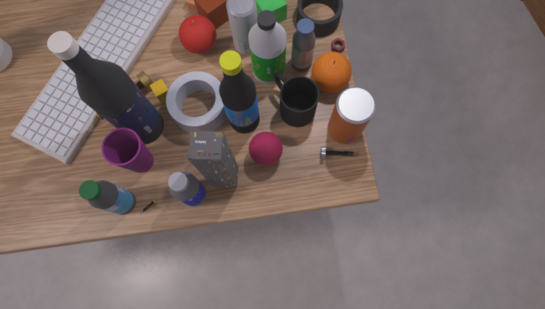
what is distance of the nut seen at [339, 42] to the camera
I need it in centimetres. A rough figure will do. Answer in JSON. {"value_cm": 78}
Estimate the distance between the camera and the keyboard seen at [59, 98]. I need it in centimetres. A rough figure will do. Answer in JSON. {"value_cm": 75}
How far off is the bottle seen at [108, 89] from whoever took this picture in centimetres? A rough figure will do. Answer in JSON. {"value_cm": 54}
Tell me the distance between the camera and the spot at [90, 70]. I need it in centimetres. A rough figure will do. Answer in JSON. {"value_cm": 50}
